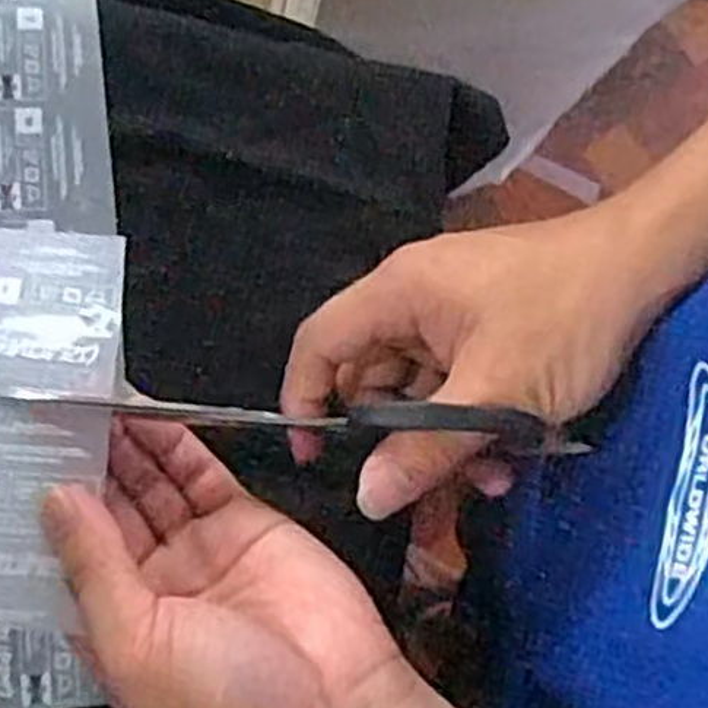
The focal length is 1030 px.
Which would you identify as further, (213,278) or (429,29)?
(429,29)

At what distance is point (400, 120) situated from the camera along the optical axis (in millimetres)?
459

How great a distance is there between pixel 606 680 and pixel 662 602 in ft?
0.13

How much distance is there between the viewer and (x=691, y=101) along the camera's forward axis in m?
1.45

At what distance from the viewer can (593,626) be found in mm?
355

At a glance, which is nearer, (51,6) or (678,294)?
(678,294)

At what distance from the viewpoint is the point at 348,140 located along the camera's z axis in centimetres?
44.8

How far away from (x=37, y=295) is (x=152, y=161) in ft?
0.34

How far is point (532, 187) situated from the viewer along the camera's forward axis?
1397 mm

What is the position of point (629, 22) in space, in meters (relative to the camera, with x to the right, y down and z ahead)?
(0.233, -0.282, 0.878)

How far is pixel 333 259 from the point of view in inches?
17.34

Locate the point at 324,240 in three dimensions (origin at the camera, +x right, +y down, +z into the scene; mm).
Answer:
(-13, -49, 441)

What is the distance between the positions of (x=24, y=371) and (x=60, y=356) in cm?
1.4

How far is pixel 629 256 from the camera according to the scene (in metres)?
0.34

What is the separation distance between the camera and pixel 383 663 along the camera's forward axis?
0.32 metres

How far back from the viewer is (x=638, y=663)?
0.33 m

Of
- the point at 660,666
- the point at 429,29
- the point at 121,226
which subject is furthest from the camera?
the point at 429,29

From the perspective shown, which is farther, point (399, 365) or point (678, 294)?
point (399, 365)

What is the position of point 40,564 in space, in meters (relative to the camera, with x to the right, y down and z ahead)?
(-0.101, 0.067, 0.329)

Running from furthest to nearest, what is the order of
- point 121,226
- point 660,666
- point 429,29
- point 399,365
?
point 429,29 > point 121,226 > point 399,365 > point 660,666

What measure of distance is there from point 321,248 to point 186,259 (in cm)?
5.8

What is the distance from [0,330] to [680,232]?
227mm

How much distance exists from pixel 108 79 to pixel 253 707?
0.27m
